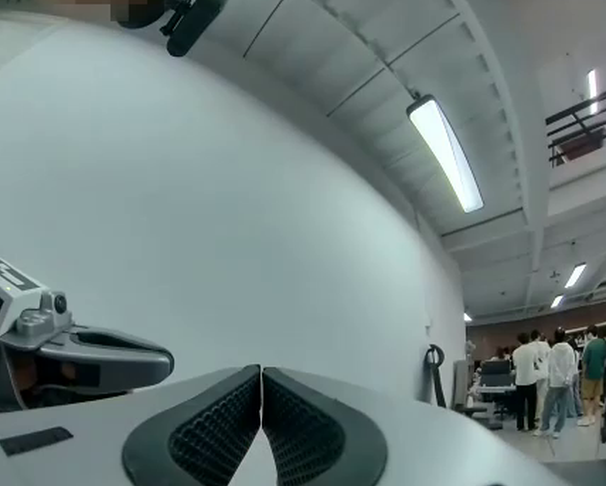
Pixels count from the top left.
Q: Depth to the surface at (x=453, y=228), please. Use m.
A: 2.676m
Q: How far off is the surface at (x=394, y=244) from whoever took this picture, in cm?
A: 159.9cm
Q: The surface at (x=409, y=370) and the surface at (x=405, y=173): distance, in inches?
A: 66.5in
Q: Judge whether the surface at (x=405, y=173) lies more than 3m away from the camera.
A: no
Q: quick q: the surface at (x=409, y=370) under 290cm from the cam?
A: yes
